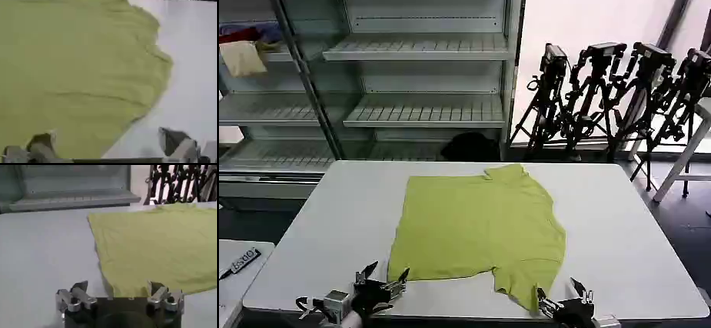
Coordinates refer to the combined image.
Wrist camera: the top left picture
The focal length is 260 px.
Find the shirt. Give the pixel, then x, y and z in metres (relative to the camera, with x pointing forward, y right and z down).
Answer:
(22, 57), at (0.365, -0.122, -0.033)

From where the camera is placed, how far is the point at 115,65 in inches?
14.14

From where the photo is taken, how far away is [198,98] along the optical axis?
30.7 cm

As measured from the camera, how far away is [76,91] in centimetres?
30.3

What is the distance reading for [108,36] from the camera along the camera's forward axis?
17.25 inches

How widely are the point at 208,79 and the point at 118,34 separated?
17.3cm

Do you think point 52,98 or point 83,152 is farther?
point 52,98

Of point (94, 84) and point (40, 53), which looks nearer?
point (94, 84)

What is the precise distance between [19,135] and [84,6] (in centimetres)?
38.4

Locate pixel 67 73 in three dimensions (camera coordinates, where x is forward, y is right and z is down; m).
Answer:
(0.335, -0.053, -0.010)

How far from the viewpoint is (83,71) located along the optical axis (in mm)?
343

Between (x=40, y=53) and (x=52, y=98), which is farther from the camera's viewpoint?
(x=40, y=53)

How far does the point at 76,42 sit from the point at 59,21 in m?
0.099

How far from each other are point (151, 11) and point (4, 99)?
1.262 feet

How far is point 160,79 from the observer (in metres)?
0.336

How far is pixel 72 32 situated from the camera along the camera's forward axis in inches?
17.50

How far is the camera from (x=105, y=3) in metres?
0.583

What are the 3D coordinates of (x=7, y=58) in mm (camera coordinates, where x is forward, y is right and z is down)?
(361, -141, -32)
